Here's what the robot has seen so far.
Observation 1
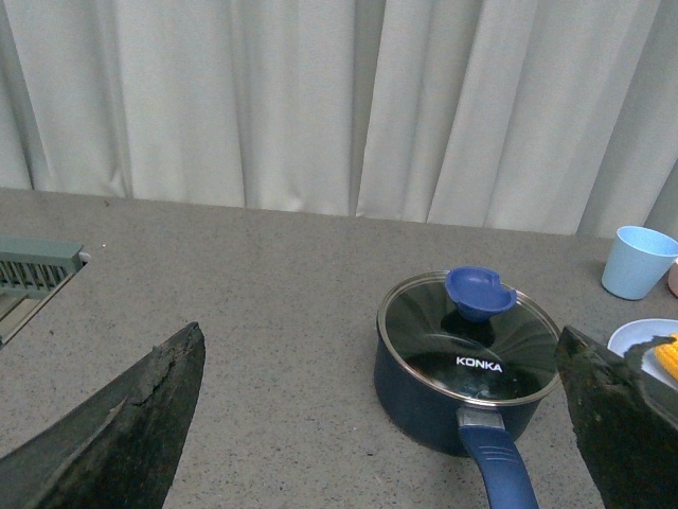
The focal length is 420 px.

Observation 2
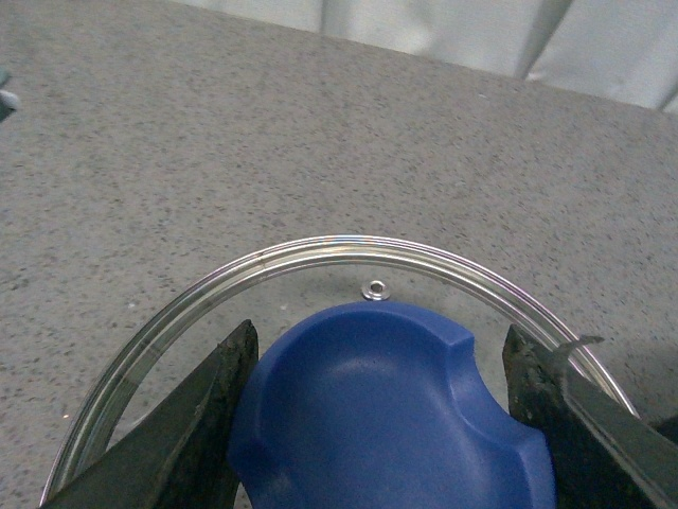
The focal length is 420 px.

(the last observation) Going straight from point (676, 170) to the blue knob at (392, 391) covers 357 mm.
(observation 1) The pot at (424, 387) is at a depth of 334 mm.
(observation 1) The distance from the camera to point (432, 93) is 628 mm.
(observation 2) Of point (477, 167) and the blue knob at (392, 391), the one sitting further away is point (477, 167).
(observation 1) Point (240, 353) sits 458 mm from the camera.
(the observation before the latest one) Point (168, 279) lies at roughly 564 mm from the camera.
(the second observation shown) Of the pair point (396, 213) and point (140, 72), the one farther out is point (140, 72).
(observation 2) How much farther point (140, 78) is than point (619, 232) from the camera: 51 mm.
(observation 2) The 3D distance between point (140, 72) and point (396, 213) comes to 236 mm.
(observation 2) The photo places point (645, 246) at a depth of 272 mm.
